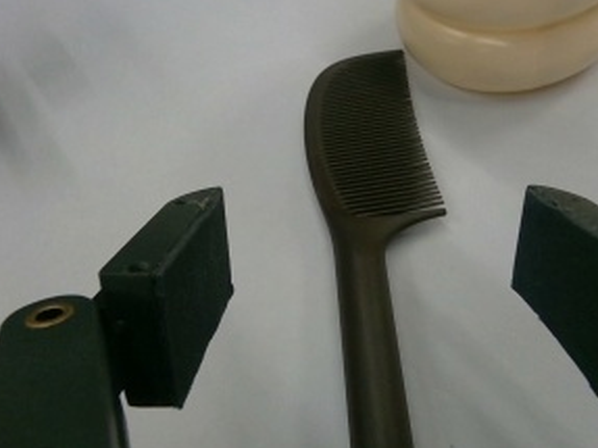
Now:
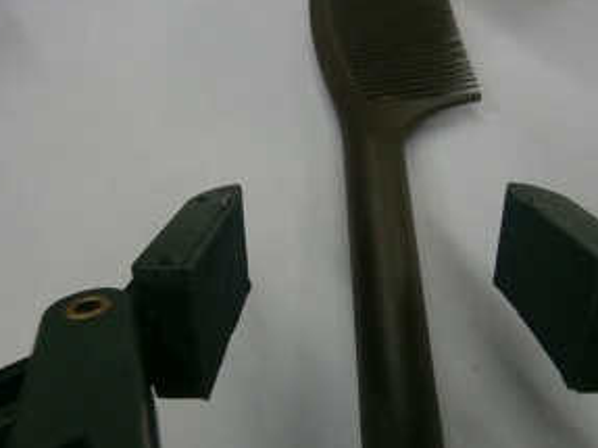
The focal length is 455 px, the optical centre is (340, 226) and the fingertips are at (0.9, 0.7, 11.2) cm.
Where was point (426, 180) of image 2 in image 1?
[404, 283]
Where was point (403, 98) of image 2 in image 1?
[381, 215]
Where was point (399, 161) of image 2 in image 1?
[381, 267]
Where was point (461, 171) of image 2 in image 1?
[433, 275]
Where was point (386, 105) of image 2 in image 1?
[368, 221]
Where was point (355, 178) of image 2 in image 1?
[344, 283]
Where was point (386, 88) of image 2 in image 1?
[367, 206]
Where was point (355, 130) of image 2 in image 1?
[343, 241]
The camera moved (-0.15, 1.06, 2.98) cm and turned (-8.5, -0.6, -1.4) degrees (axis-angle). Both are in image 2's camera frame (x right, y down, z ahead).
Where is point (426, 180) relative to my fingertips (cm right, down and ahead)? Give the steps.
Match in image 1: (404, 283)
Lens distortion: small
With the camera's turn undone = (404, 283) rotated by (8.5, 0.6, 1.4) degrees = (408, 217)
Disparity in y = 217 - 180 = 37 px
Pixels from centre = 217 - 226 = -9 px
Depth = (focal length * move down - pixels from centre * move ahead) / disparity = (455 * 1.06 - (-9) * 2.98) / 37 = (482.3 - (-26.82)) / 37 = 509.12 / 37 = 13.8 cm
Right of the camera = (x - centre x) * depth / focal length = (426 - 340) * 13.8 / 455 = 2.6 cm
Down from the camera = (y - centre y) * depth / focal length = (180 - 226) * 13.8 / 455 = -1.4 cm
Offset = (right, down, depth) - fingertips = (2.6, -1.4, 13.8) - (0.9, 0.7, 11.2) = (1.7, -2.1, 2.6) cm
If I closed now, would that point be between the fingertips? no
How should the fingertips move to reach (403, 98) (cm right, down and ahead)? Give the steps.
Match in image 1: (381, 215)
Lens distortion: small
With the camera's turn undone = (381, 215) rotated by (8.5, 0.6, 1.4) degrees = (388, 148)
Disparity in y = 148 - 98 = 50 px
Pixels from centre = 148 - 226 = -78 px
Depth = (focal length * move down - pixels from centre * move ahead) / disparity = (455 * 1.06 - (-78) * 2.98) / 50 = (482.3 - (-232.44)) / 50 = 714.74 / 50 = 14.3 cm
Right of the camera = (x - centre x) * depth / focal length = (403 - 340) * 14.3 / 455 = 2.0 cm
Down from the camera = (y - centre y) * depth / focal length = (98 - 226) * 14.3 / 455 = -4.0 cm
Offset = (right, down, depth) - fingertips = (2.0, -4.0, 14.3) - (0.9, 0.7, 11.2) = (1.1, -4.7, 3.1) cm
If I closed now, would that point be between the fingertips? no
